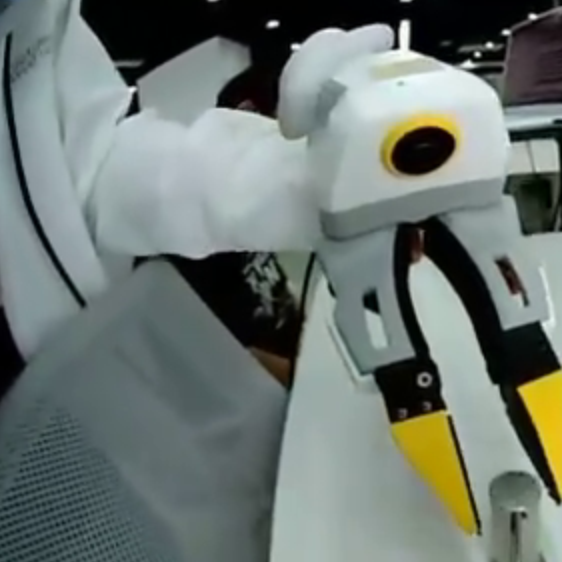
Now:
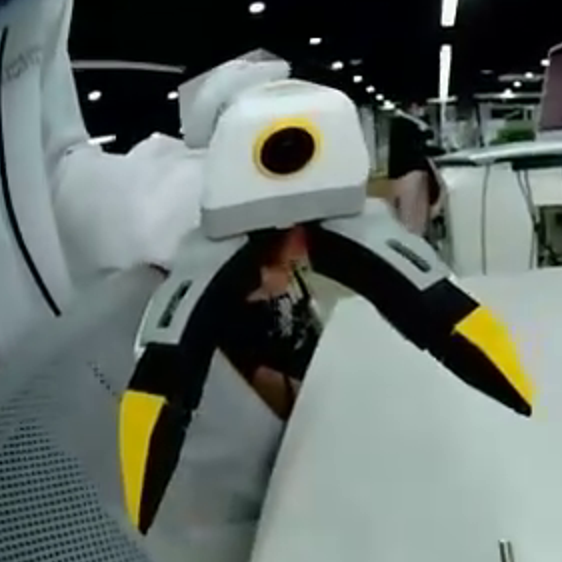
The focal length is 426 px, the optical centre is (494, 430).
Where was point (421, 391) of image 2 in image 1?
hidden
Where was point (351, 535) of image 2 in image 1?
[361, 474]
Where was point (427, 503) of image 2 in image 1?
hidden
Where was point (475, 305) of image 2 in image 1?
moved
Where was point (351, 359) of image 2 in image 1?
hidden
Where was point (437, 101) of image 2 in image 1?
hidden
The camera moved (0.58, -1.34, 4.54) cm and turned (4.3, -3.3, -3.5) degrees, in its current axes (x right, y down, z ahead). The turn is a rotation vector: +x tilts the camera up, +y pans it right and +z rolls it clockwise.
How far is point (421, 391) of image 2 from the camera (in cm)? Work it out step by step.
In image 1: hidden, so can't triangulate
Estimated depth ≈ 31.6 cm
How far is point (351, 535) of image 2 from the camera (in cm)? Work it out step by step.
In image 1: (361, 474)
Lens distortion: too large to triangulate
Estimated depth ≈ 21.1 cm
